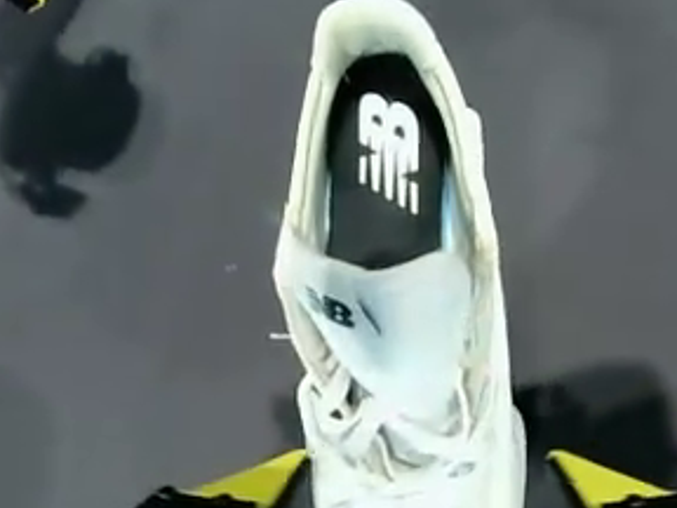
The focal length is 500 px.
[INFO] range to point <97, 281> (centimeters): 31.0
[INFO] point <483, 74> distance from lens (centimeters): 28.2
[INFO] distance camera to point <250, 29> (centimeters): 32.2
